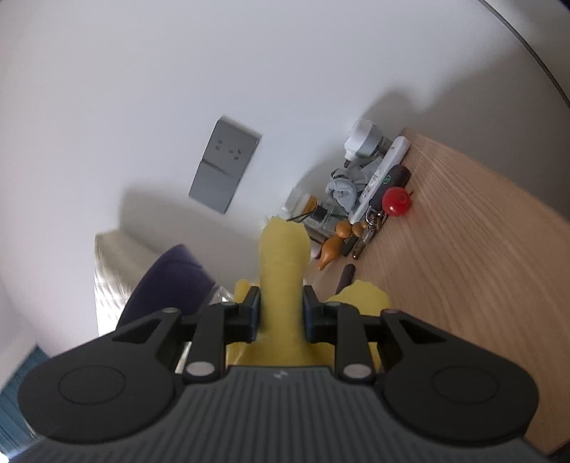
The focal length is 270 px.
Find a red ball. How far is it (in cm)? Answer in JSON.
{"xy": [396, 201], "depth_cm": 24.7}
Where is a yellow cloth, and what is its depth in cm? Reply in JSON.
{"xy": [281, 344], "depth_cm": 9.7}
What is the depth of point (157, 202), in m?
0.540
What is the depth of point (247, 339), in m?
0.094
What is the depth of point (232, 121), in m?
0.434
